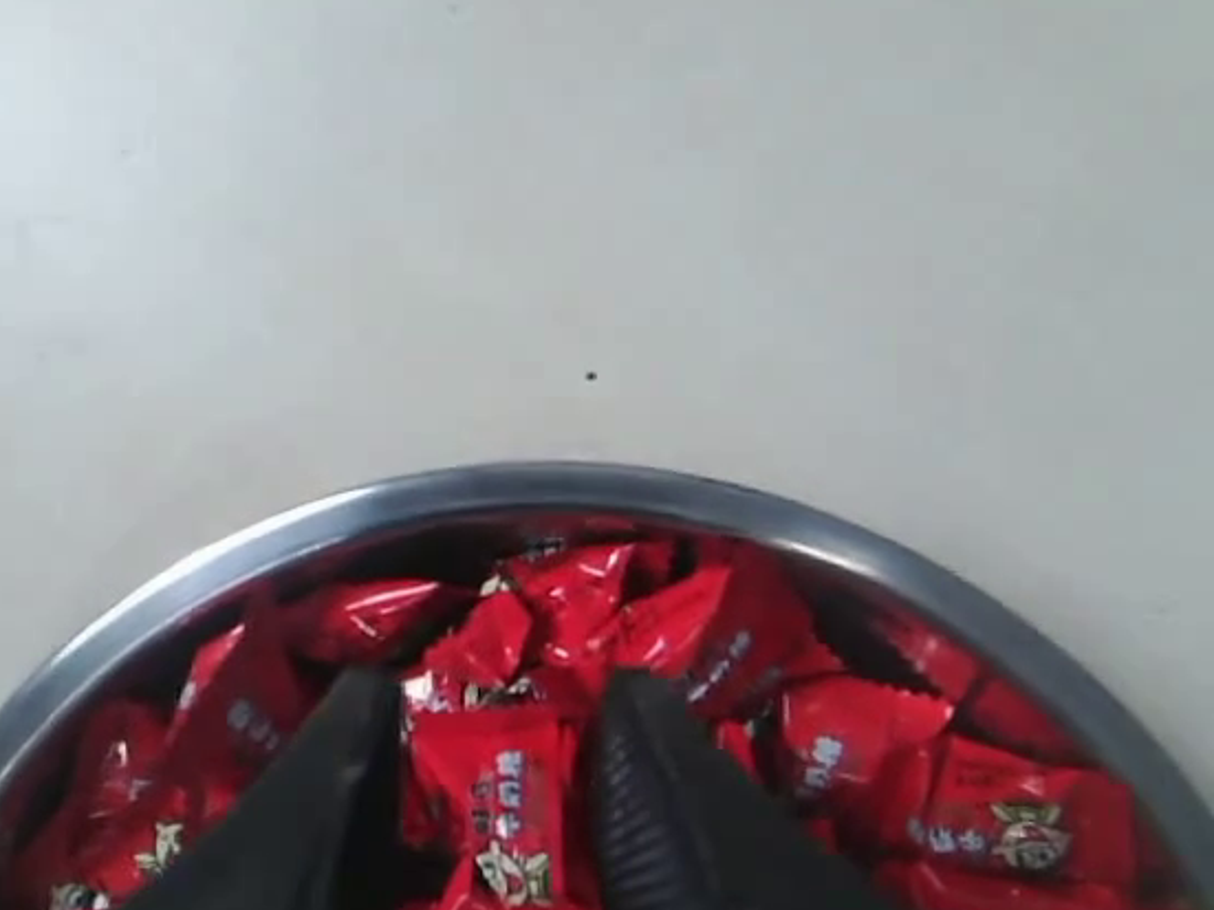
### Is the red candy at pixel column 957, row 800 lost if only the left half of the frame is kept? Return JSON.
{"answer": "yes"}

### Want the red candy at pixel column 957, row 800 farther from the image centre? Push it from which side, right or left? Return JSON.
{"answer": "left"}

